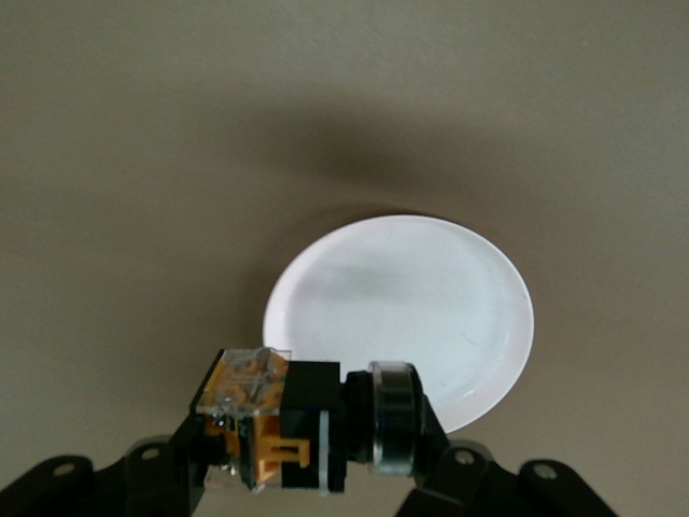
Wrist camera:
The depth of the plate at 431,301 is 292 mm.
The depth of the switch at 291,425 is 113 mm.
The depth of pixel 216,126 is 251 mm.
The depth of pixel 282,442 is 114 mm.
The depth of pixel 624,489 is 364 mm.
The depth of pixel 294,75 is 239 mm.
